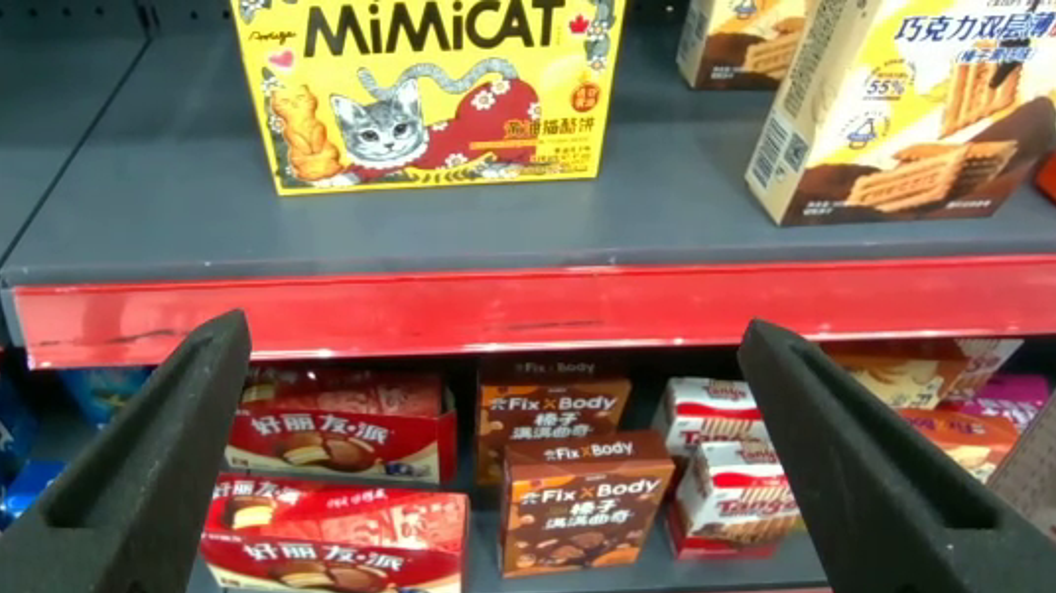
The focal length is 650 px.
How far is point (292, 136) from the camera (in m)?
0.330
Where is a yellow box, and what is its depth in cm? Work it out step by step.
Position in the image: (426, 89)
Opposite edges: (253, 98), (609, 98)
Apparent size = 609 - 253 = 356 px
Physical size: about 18.4 cm
Depth = focal length * physical size / apparent size = 650 * 18.4 / 356 = 33.6 cm
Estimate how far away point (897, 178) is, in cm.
33.1
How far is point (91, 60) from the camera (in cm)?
47.4
